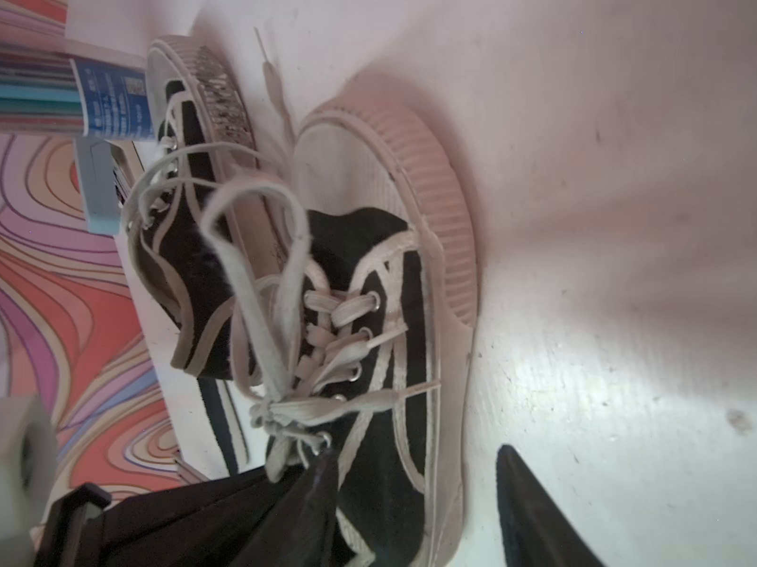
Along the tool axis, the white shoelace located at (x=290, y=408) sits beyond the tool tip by 3 cm.
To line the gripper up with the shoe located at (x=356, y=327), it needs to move 3 cm to the left.
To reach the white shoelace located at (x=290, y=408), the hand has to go left.
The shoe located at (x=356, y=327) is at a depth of 15 cm.
